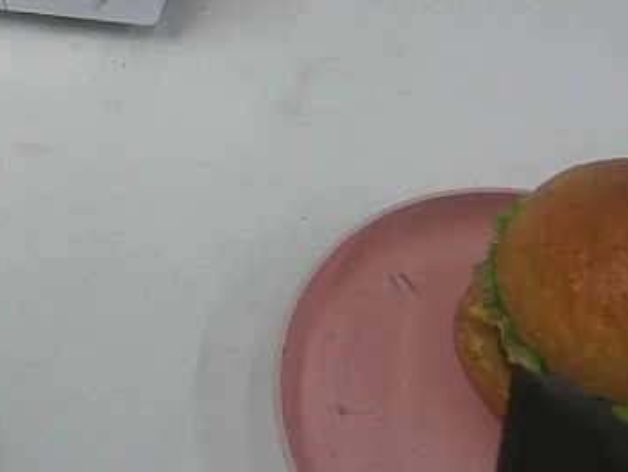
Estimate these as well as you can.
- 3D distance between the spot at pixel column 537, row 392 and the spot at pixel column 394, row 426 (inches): 11
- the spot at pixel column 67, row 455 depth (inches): 14
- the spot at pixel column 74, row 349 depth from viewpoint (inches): 15
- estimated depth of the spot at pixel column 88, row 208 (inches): 17
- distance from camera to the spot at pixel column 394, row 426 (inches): 15
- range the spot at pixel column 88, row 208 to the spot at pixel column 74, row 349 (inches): 3
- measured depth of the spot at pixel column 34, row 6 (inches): 20
